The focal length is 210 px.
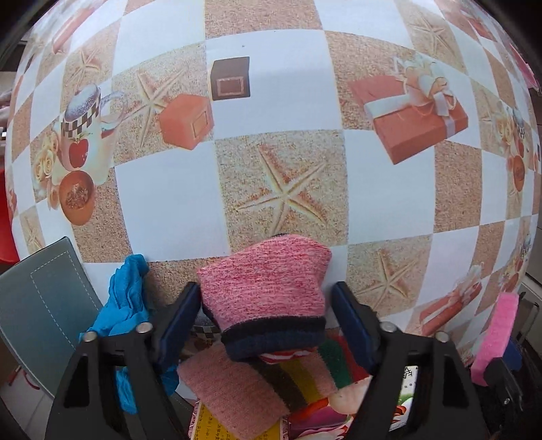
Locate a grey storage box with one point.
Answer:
(41,305)

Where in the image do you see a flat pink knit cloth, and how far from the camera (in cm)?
(234, 389), 10.8 cm

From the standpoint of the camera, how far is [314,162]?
9.7cm

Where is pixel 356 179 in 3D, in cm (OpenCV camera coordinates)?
(4.7, -2.7, 9.9)

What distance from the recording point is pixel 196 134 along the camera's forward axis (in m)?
0.09

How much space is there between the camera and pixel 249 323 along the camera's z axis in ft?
0.27

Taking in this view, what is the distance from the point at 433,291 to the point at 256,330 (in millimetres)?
145

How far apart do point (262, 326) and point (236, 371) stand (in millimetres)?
67

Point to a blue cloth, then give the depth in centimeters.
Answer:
[124,315], 8.8 centimeters

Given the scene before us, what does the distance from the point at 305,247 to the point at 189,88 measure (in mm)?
101

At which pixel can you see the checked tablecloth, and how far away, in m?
(169,203), 0.104 m

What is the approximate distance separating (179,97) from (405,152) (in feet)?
0.42

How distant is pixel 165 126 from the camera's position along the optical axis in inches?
3.57

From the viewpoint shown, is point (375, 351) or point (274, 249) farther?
point (274, 249)

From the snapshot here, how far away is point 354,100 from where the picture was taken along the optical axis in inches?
3.35

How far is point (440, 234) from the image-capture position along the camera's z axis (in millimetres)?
107

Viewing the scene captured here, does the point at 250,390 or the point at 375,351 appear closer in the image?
the point at 375,351

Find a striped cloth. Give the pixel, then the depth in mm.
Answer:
(315,369), 116 mm

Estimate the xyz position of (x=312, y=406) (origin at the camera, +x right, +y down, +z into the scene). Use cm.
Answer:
(3.3, 12.6, 10.7)

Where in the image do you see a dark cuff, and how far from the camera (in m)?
(274, 336), 0.076 m

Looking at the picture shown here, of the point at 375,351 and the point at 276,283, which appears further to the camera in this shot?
the point at 276,283

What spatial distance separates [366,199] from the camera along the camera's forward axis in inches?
4.01

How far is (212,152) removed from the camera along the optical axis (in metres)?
0.10
